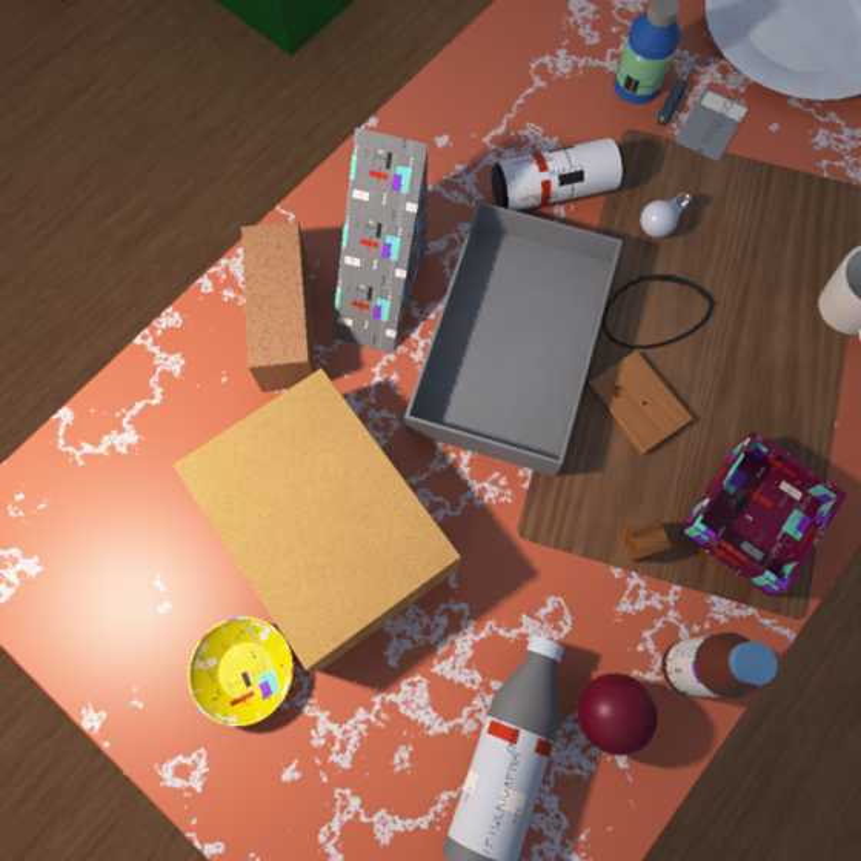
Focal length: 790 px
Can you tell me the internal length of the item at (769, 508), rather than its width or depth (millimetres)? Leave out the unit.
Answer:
101
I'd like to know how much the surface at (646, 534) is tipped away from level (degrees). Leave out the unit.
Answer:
0
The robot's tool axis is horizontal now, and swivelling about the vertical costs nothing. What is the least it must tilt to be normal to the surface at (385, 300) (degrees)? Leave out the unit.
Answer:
39
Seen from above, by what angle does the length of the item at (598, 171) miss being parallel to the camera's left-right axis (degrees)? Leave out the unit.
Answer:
14
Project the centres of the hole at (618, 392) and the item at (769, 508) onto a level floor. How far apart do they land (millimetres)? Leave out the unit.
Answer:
175
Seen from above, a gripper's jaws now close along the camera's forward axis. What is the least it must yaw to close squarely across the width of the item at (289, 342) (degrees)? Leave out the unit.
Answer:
83
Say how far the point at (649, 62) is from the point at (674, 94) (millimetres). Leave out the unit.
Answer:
65
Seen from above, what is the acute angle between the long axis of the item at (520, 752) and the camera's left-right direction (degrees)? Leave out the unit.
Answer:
70
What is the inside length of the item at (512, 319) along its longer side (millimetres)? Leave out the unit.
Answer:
241
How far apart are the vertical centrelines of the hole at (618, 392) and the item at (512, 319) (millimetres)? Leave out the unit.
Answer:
117
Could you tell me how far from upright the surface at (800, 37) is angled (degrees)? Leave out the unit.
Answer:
90
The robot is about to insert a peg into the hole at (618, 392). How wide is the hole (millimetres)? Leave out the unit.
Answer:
13
